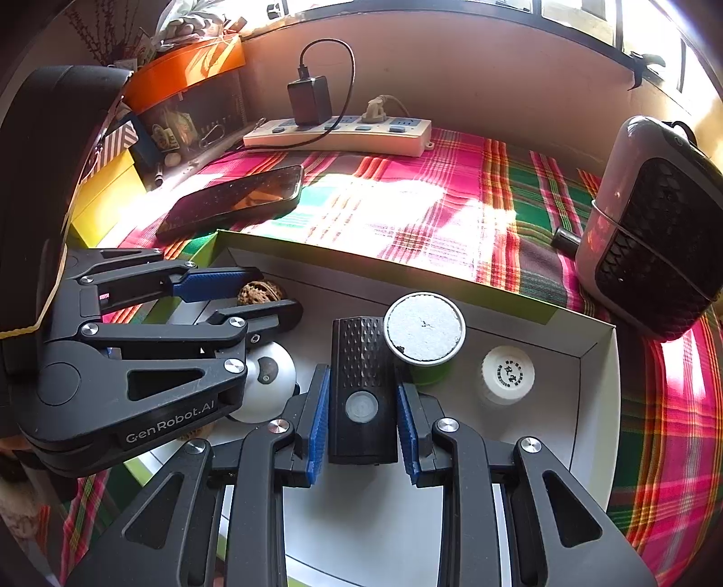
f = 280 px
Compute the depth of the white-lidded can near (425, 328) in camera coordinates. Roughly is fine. 11 centimeters.
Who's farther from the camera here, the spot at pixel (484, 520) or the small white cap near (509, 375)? The small white cap near (509, 375).
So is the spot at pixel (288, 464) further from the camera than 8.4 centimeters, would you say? No.
